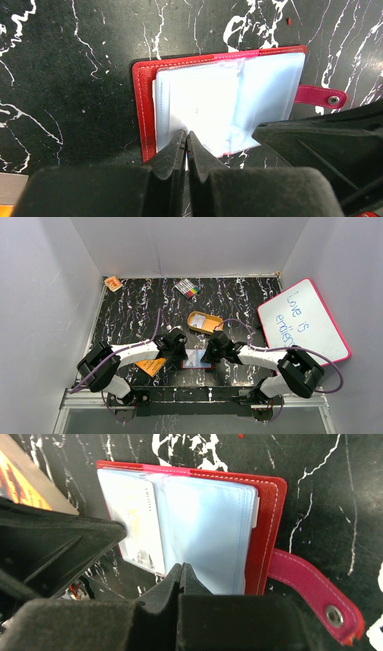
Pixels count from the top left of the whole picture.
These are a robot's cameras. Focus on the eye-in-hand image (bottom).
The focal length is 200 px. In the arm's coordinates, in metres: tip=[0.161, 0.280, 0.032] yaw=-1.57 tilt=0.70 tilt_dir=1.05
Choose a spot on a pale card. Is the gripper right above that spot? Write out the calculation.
Pale card: pixel (135, 524)
Where the gripper would land: (195, 556)
Offset right in the image: about -0.053 m
Offset up in the image: about 0.020 m
Image right, in the arm's axes = (cos(yaw), sin(yaw)) = (cos(-1.57), sin(-1.57)) = (0.001, -1.000)
Image up, in the arm's axes = (-sin(yaw), cos(yaw)) = (1.000, 0.001)
Move = offset right * image right + offset up * image up = -0.053 * (0.001, -1.000) + 0.020 * (1.000, 0.001) = (0.020, 0.053) m
Goal = tip + move = (0.161, 0.280) + (0.020, 0.053) = (0.181, 0.333) m
Length of the move = sqrt(0.020^2 + 0.053^2) = 0.057 m
Lined up (within 0.02 m)? 0.057 >= 0.02, so no
